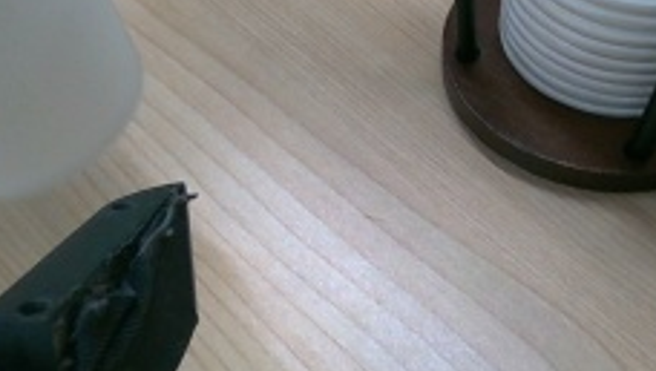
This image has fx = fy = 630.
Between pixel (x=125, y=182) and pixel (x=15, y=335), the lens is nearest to pixel (x=15, y=335).
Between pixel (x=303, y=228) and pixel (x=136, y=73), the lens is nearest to pixel (x=136, y=73).
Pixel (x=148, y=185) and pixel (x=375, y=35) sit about 0.10 meters from each other.
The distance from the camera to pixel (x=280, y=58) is 0.24 meters.
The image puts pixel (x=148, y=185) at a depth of 0.21 meters.
